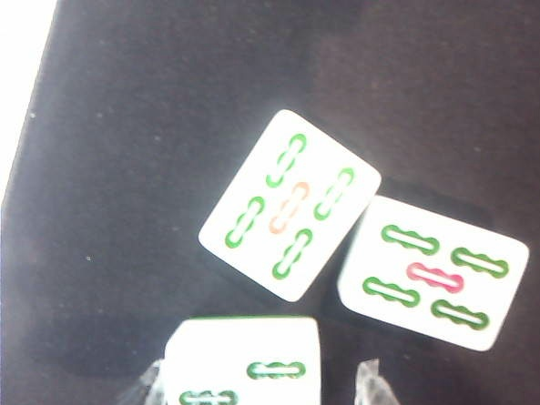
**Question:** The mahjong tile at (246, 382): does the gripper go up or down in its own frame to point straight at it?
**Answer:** Down

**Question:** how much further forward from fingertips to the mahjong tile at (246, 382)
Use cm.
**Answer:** Approximately 1.8 centimeters

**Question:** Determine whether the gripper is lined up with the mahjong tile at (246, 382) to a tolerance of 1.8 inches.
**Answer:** Yes

